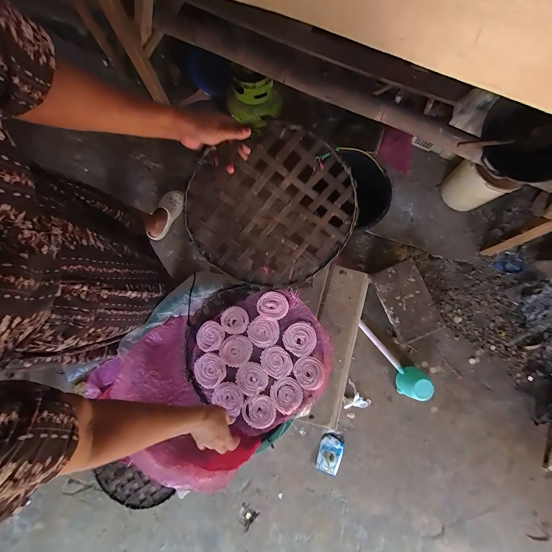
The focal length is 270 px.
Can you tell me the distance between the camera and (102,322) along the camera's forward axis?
53.9 centimetres

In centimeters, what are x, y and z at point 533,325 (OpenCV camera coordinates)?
(118.9, 22.8, 125.0)

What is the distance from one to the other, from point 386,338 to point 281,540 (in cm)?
90.9

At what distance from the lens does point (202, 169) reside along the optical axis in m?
0.533

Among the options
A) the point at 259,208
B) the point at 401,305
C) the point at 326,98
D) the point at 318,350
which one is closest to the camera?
the point at 259,208

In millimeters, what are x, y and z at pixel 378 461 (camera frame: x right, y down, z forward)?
(427, 775, 1131)

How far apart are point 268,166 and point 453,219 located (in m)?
1.193

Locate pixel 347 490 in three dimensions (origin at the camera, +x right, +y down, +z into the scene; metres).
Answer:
(0.292, 0.872, 1.104)

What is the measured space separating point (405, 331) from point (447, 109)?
3.320ft

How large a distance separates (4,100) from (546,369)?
1.868 meters

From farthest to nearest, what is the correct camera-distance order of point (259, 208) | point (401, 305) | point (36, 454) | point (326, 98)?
point (401, 305) → point (326, 98) → point (259, 208) → point (36, 454)

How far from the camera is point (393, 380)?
118.9 centimetres

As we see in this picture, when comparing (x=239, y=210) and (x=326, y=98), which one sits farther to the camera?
(x=326, y=98)

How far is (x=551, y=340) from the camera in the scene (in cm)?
123.4

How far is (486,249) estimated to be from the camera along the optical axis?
4.110 ft

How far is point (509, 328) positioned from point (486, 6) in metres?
1.244

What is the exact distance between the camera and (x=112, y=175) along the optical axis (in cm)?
134.8

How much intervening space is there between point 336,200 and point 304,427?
100.3 centimetres

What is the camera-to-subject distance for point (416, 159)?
4.621 ft

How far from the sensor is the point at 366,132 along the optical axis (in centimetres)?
126.7

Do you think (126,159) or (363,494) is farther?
(126,159)

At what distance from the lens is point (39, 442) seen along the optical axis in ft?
0.779

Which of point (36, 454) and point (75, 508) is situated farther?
point (75, 508)
